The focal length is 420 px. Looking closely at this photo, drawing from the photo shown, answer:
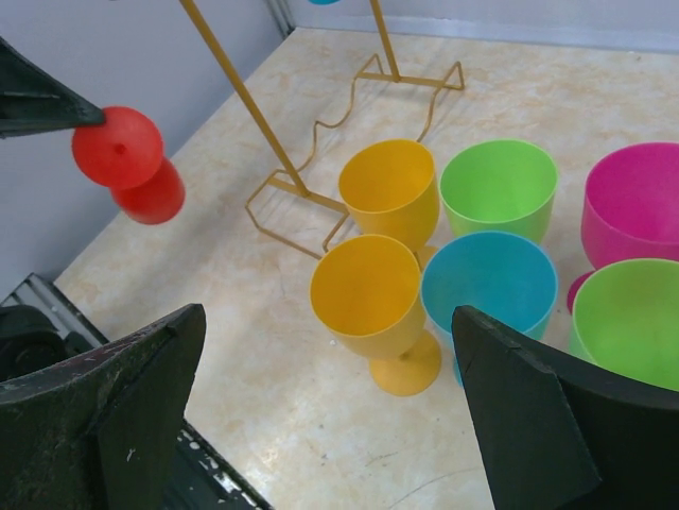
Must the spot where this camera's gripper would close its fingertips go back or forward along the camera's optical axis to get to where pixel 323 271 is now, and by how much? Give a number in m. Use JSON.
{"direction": "forward", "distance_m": 0.171}

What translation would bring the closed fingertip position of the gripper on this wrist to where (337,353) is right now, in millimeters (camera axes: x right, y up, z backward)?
(2, -84, -307)

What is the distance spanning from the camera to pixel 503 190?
35.8cm

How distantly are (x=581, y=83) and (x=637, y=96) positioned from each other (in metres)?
0.07

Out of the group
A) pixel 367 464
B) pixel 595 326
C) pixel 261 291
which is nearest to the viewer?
pixel 595 326

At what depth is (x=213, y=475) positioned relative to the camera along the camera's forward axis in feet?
1.40

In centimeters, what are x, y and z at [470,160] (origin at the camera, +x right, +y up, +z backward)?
(10.7, 7.9, -33.8)

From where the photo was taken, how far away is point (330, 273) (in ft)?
1.06

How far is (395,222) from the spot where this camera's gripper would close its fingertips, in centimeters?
19.6

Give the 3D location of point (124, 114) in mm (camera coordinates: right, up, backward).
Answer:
(-191, 128, -367)

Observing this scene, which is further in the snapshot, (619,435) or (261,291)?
(261,291)

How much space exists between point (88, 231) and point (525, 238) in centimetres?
77.7

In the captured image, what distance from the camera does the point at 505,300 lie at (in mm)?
326

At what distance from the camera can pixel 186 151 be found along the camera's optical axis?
2.552 ft

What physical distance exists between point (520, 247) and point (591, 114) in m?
0.35

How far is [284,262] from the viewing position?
551 mm

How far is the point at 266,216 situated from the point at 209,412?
0.913 ft

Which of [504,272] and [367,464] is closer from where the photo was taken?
[504,272]

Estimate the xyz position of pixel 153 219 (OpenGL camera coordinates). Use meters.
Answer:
(-0.199, 0.042, -0.443)

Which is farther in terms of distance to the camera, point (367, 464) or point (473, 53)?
point (473, 53)

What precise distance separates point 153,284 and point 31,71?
0.34m

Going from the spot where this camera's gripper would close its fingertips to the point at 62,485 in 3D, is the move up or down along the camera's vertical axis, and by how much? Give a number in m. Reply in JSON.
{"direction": "down", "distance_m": 0.019}

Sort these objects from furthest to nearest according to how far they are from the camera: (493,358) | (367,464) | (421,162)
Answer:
(367,464) → (421,162) → (493,358)

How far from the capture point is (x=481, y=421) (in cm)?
12.3

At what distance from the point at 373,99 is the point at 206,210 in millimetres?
325

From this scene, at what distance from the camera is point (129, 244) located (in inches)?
26.89

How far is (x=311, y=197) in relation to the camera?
0.54 metres
